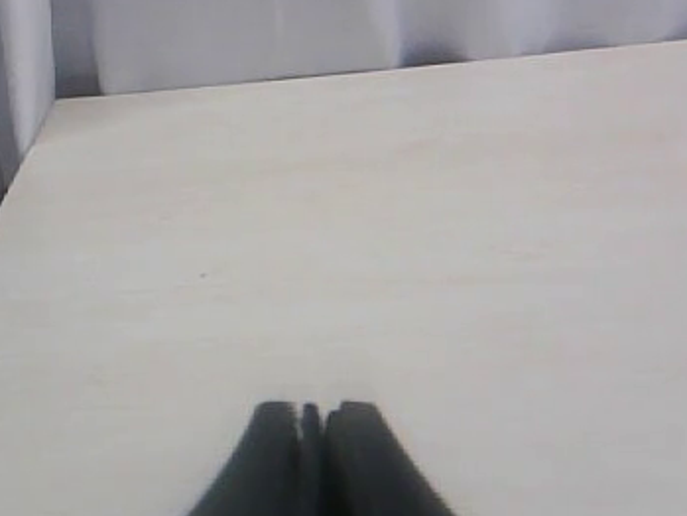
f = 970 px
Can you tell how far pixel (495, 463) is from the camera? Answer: About 35.9 cm
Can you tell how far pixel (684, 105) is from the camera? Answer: About 58.6 cm
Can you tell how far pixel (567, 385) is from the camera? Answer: About 39.1 cm
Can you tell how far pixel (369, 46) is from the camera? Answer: About 65.5 cm
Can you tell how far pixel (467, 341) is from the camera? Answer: About 41.9 cm
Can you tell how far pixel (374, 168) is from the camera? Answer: About 55.4 cm
